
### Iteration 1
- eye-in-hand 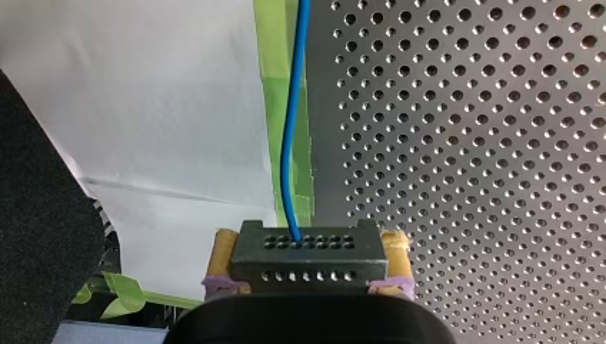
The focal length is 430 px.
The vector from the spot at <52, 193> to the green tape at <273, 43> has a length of 38.1 cm.
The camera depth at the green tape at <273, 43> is 35.1 cm.
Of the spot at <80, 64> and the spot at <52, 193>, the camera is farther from the spot at <52, 193>.
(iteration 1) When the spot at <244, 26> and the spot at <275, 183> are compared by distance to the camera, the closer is the spot at <244, 26>.
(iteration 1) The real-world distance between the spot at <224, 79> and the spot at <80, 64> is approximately 16.4 cm.

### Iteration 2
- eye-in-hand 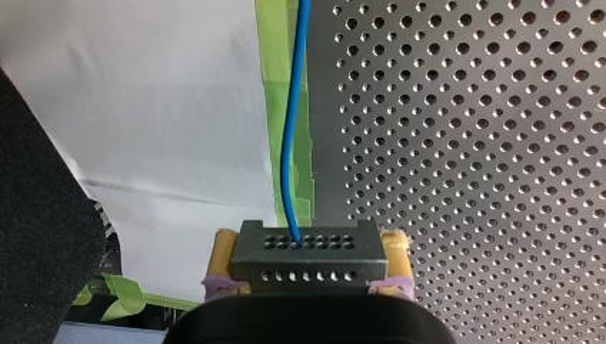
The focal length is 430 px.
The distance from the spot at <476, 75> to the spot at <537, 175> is 10.3 cm.
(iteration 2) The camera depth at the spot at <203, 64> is 38.6 cm.
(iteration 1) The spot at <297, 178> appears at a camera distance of 43.0 cm.

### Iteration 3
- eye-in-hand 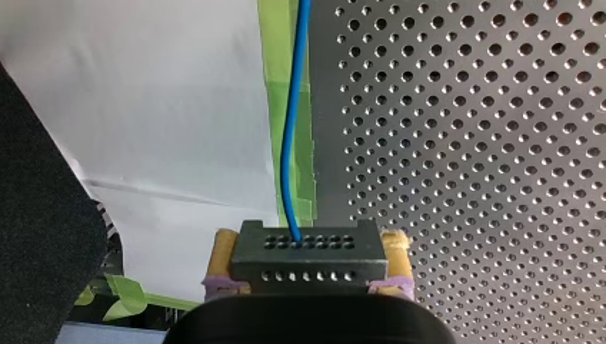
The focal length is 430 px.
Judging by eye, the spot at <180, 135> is 45.4 cm from the camera.
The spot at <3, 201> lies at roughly 49.8 cm from the camera.
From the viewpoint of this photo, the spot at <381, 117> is 36.5 cm away.
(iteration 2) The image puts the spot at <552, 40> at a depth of 29.4 cm.

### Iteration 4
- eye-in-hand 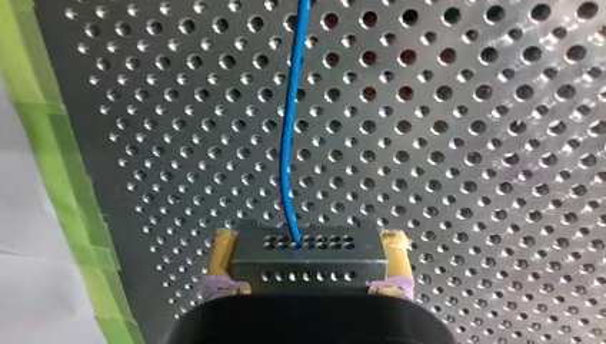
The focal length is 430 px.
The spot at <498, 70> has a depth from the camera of 22.3 cm.

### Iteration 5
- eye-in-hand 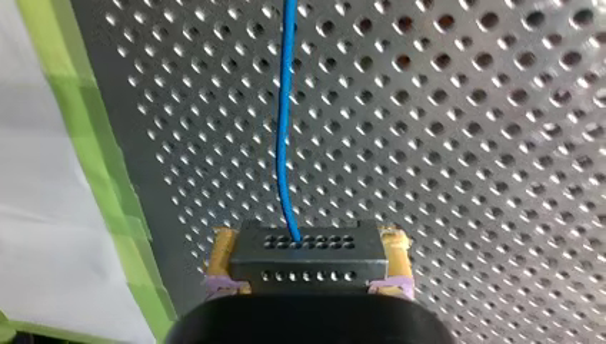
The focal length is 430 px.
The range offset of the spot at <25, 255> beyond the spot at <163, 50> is 20.2 cm.
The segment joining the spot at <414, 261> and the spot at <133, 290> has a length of 28.9 cm.
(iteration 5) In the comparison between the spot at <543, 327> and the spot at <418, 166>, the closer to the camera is the spot at <418, 166>.
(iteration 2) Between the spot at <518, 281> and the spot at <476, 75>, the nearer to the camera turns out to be the spot at <476, 75>.
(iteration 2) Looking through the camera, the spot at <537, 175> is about 35.7 cm away.
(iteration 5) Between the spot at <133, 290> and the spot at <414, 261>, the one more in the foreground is the spot at <414, 261>.
